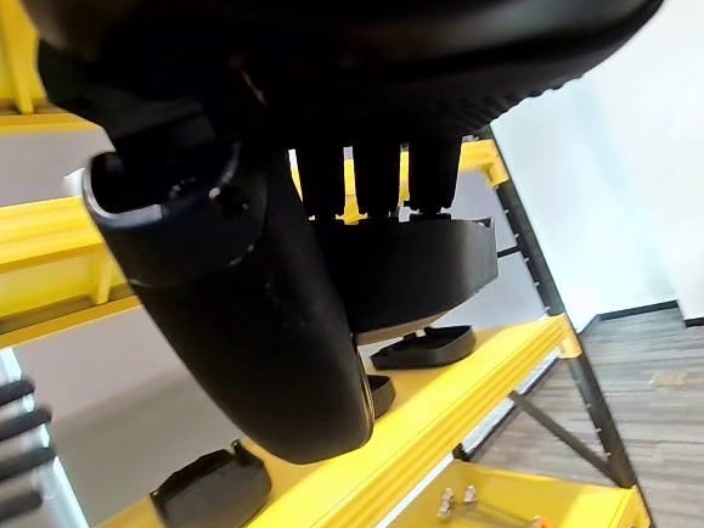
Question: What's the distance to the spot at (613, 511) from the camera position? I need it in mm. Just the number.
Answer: 653

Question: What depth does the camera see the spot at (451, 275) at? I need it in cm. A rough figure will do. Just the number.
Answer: 9

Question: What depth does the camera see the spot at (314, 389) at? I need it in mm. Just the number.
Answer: 65

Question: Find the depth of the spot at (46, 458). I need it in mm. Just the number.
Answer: 213

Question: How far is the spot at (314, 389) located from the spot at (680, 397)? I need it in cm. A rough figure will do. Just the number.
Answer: 152

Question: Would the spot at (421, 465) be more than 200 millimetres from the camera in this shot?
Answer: yes

